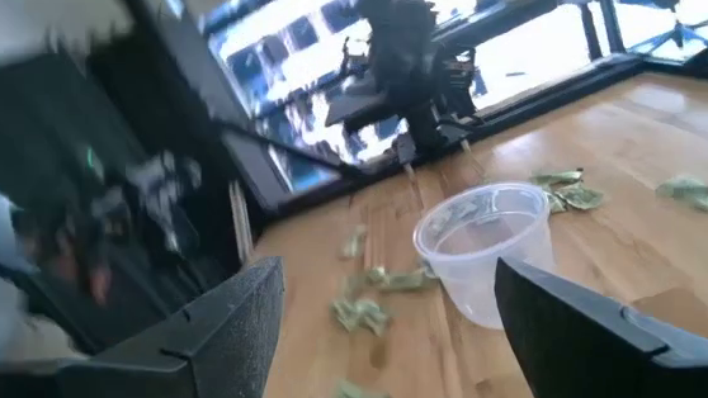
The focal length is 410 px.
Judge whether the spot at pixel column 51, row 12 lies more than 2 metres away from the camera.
Nope.

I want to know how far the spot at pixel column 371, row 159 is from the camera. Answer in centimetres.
78.1

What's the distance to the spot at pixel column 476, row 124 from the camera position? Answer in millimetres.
718

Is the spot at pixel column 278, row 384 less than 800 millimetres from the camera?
Yep.

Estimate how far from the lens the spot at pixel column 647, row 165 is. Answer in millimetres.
433

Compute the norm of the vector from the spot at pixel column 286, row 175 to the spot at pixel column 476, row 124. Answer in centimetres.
36.7

